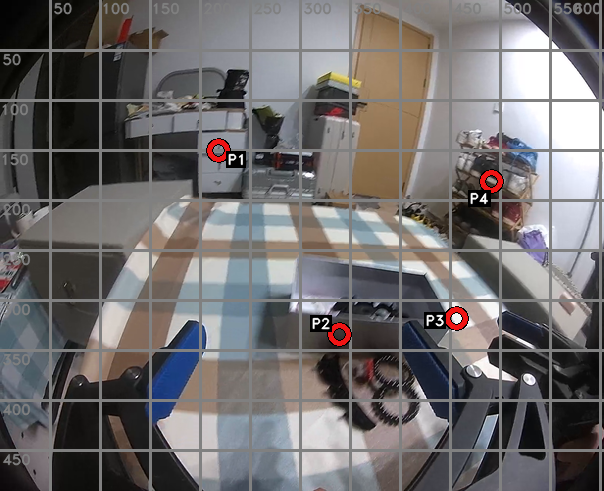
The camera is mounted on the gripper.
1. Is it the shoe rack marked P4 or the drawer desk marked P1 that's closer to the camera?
the shoe rack
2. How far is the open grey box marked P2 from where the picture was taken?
about 21.8 centimeters
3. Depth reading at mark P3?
about 30.7 centimeters
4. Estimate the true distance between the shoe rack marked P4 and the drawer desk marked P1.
about 188.8 centimeters
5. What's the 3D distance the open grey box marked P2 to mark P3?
about 23.3 centimeters
